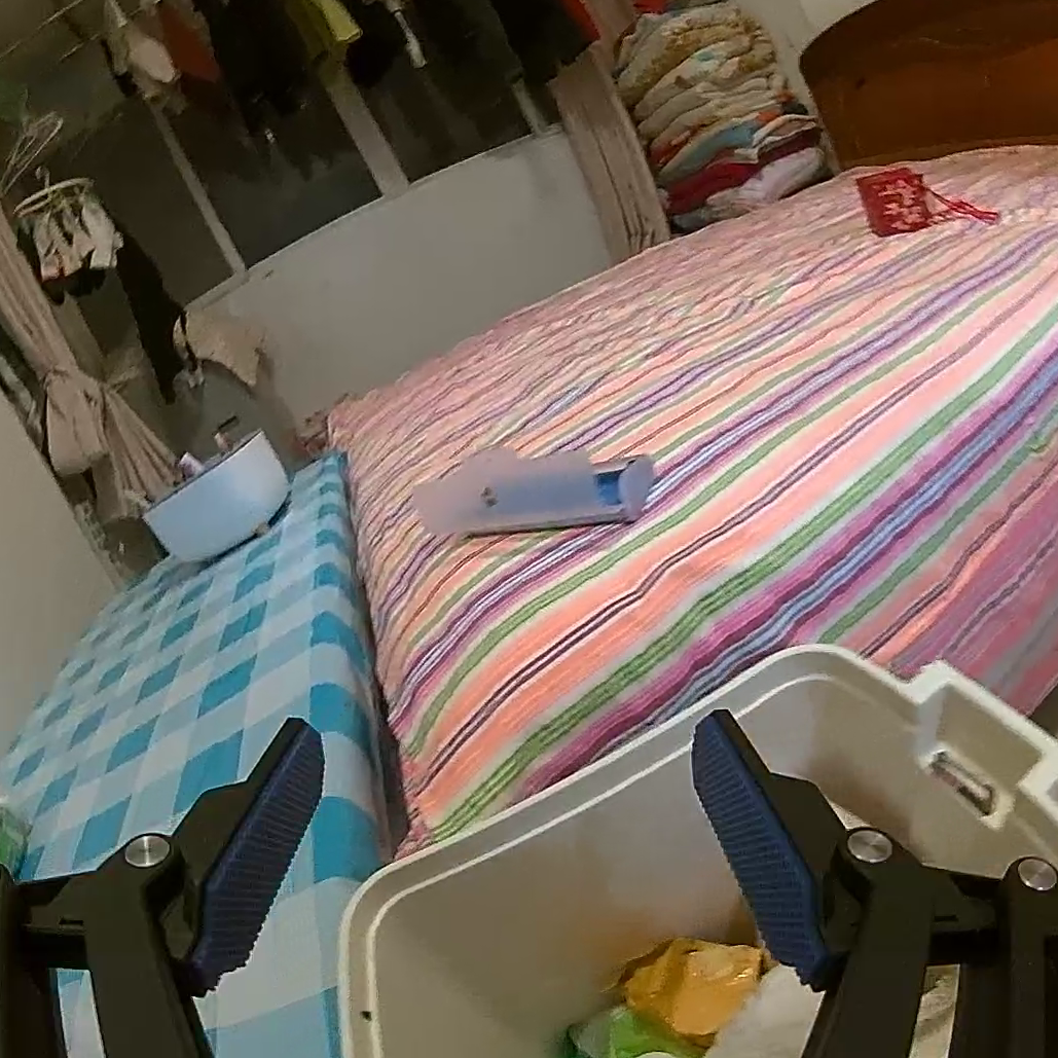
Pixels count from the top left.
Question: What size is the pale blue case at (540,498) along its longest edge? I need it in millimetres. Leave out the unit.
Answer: 168

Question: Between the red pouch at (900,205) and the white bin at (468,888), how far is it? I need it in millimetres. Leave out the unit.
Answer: 990

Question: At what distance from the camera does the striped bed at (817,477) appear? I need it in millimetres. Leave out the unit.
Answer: 335

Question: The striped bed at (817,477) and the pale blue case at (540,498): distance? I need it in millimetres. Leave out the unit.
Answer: 167

